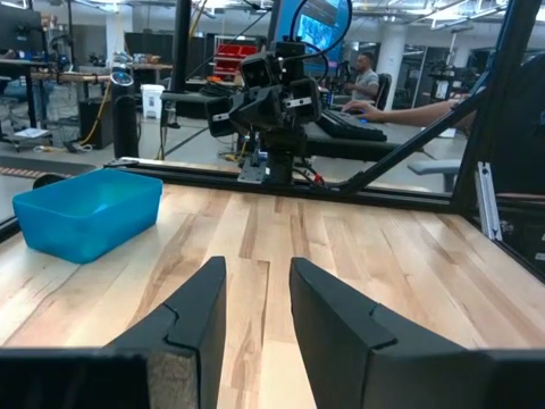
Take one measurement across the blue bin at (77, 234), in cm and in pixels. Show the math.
Actual size ~ 19.3 cm
Opposite edges: (24, 237), (160, 195)
Size in pixels = sqrt((160 - 24)**2 + (237 - 195)**2) = 142 px
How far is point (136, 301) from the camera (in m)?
0.392
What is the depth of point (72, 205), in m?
0.564
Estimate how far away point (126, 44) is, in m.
5.228
